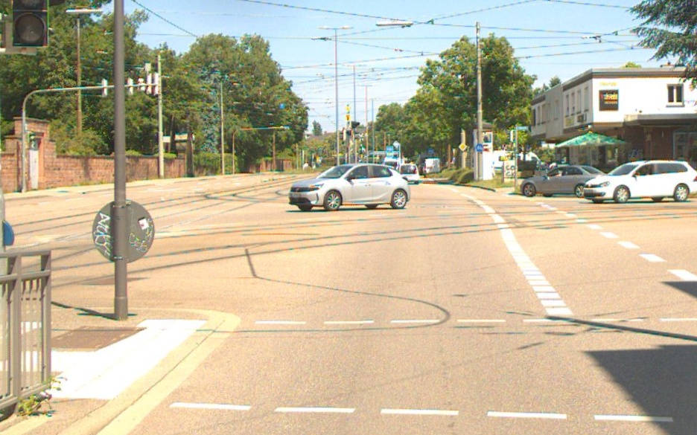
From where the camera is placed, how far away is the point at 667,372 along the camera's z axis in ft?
29.1

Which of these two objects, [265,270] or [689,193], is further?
[689,193]

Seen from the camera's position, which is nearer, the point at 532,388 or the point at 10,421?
the point at 10,421

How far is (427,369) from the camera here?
362 inches

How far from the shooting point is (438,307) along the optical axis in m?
12.8

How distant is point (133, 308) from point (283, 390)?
499 centimetres

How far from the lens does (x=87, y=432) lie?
679cm

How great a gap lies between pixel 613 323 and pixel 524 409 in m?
4.09

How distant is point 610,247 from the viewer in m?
21.0

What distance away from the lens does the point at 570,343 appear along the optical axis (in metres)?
10.3

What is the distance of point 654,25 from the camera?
65.7 meters

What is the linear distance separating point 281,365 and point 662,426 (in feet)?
11.3

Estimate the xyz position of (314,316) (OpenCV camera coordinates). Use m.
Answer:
(-0.34, 0.96, 12.39)

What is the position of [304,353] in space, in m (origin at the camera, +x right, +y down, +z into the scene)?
(-0.36, 1.07, 10.08)

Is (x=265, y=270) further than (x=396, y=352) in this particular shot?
Yes

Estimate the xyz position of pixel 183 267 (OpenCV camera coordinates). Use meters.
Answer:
(-2.42, 0.70, 18.03)

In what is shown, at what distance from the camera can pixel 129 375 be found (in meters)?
8.98

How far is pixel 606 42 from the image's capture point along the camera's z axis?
39.5m

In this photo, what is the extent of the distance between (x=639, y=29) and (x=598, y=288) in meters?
51.0

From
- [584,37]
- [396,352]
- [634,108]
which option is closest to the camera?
[396,352]

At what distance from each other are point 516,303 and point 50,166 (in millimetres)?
63243

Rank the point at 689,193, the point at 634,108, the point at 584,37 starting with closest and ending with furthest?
1. the point at 584,37
2. the point at 689,193
3. the point at 634,108

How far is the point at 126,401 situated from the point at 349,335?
10.8 ft
